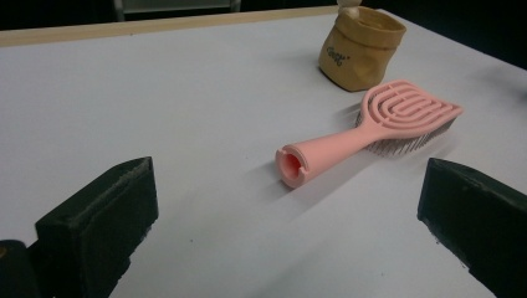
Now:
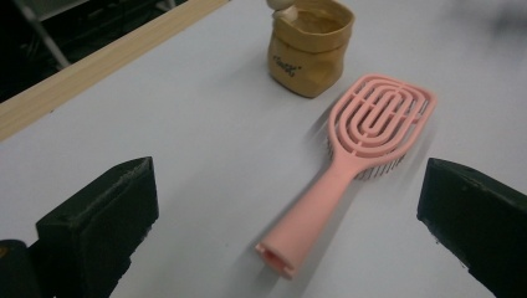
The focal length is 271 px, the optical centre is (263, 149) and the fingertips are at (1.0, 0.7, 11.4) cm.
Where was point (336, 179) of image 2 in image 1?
[360, 134]
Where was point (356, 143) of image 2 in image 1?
[384, 117]
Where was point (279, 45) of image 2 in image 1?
[335, 36]
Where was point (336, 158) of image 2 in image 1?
[363, 122]
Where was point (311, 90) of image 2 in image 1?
[351, 82]
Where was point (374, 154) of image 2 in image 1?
[399, 128]
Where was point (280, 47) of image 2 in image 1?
[336, 39]
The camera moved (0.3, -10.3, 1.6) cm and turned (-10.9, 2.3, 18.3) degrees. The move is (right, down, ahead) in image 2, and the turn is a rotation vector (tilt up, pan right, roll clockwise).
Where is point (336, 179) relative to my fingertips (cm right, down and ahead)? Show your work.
Match in image 1: (360, 134)
Lens distortion: small
With the camera's turn undone = (360, 134) rotated by (10.9, -2.3, -18.3) degrees = (333, 53)
Shift in y = 53 - 179 = -126 px
Pixels from centre = 53 - 149 = -96 px
Depth = (focal length * move down - pixels from centre * move ahead) / shift = (271 * (-10.3) - (-96) * 1.6) / (-126) = (-2791.3 - (-153.6)) / (-126) = -2637.7 / (-126) = 20.9 cm
Right of the camera = (x - centre x) * depth / focal length = (336 - 263) * 20.9 / 271 = 5.6 cm
Down from the camera = (y - centre y) * depth / focal length = (179 - 149) * 20.9 / 271 = 2.3 cm
From the fingertips = (right, down, depth) - fingertips = (5.6, 2.3, 20.9) - (1.0, 0.7, 11.4) = (4.6, 1.6, 9.5) cm
If I closed now, would that point be between the fingertips? no
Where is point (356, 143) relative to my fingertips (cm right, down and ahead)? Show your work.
Match in image 1: (384, 117)
Lens distortion: small
With the camera's turn undone = (384, 117) rotated by (10.9, -2.3, -18.3) degrees = (353, 28)
Shift in y = 28 - 143 = -115 px
Pixels from centre = 28 - 149 = -121 px
Depth = (focal length * move down - pixels from centre * move ahead) / shift = (271 * (-10.3) - (-121) * 1.6) / (-115) = (-2791.3 - (-193.6)) / (-115) = -2597.7 / (-115) = 22.6 cm
Right of the camera = (x - centre x) * depth / focal length = (356 - 263) * 22.6 / 271 = 7.8 cm
Down from the camera = (y - centre y) * depth / focal length = (143 - 149) * 22.6 / 271 = -0.5 cm
From the fingertips = (right, down, depth) - fingertips = (7.8, -0.5, 22.6) - (1.0, 0.7, 11.4) = (6.8, -1.2, 11.2) cm
If I closed now, would that point be between the fingertips? no
